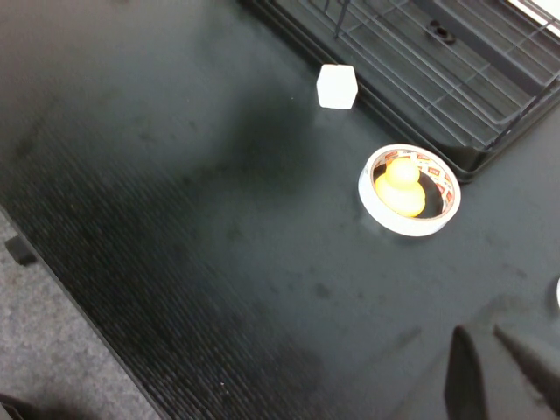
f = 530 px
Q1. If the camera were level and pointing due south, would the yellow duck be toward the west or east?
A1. West.

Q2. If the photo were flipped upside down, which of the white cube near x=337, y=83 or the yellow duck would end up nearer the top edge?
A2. The yellow duck.

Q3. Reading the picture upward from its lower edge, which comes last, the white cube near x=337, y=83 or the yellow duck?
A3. The white cube.

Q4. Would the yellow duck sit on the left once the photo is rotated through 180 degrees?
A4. Yes.

